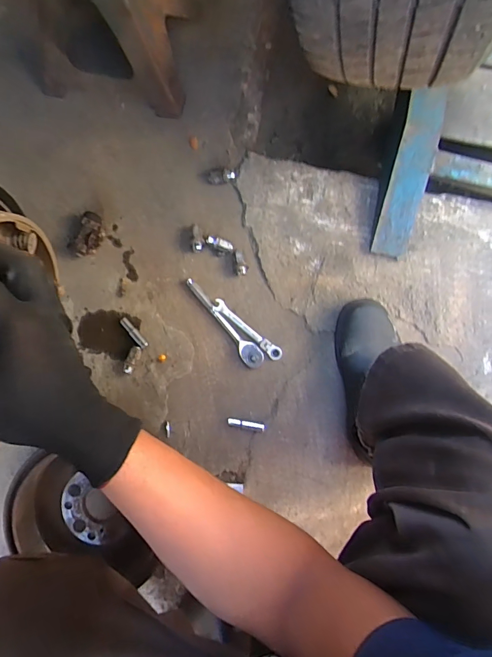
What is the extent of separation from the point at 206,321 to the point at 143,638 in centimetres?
45.7

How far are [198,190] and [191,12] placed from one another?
1.099 feet

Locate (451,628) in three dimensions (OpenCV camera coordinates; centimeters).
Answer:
(11.9, 17.4, 22.9)

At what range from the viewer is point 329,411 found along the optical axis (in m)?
0.704

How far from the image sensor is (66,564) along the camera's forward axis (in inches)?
20.27

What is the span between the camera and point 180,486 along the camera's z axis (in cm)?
30.3

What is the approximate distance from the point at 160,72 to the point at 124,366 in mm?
507

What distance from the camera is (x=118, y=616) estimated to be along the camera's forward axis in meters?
0.464

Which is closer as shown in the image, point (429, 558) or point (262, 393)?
point (429, 558)

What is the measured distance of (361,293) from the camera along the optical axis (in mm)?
718

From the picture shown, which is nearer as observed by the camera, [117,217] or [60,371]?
[60,371]

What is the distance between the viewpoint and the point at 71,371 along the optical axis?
29.3cm

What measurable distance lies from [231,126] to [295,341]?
1.417ft

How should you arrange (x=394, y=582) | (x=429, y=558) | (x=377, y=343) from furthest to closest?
(x=377, y=343) → (x=394, y=582) → (x=429, y=558)

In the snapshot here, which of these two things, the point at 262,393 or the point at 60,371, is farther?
the point at 262,393

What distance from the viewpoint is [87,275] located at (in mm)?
717

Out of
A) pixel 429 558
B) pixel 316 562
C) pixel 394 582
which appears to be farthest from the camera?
pixel 316 562

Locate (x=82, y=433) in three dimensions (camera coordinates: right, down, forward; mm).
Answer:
(-116, 74, 279)

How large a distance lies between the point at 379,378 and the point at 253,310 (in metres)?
0.303

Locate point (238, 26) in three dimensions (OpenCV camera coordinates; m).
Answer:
(-0.015, -0.571, 0.743)

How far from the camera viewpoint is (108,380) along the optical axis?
711 millimetres

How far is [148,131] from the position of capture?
73.1cm

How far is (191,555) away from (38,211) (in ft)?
2.183
